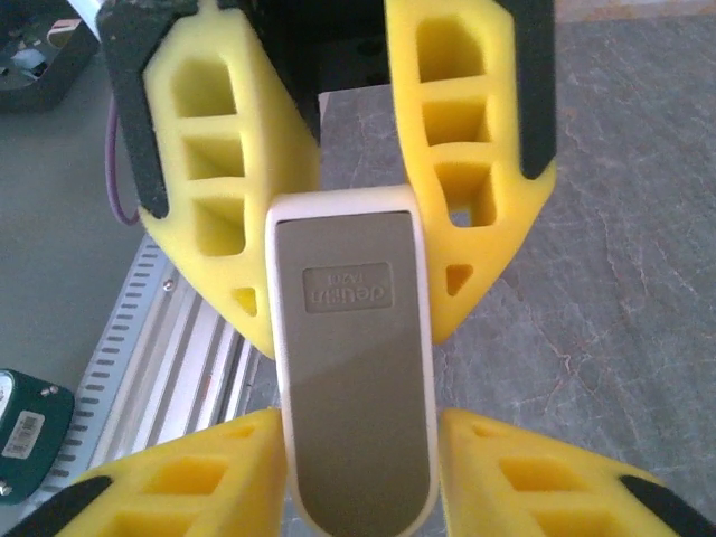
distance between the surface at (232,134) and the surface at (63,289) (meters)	0.45
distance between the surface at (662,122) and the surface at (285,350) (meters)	0.51
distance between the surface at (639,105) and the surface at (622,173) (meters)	0.10
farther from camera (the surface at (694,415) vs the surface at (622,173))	surface at (622,173)
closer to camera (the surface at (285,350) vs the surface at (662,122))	surface at (285,350)
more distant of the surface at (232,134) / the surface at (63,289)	surface at (63,289)
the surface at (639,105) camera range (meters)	0.45
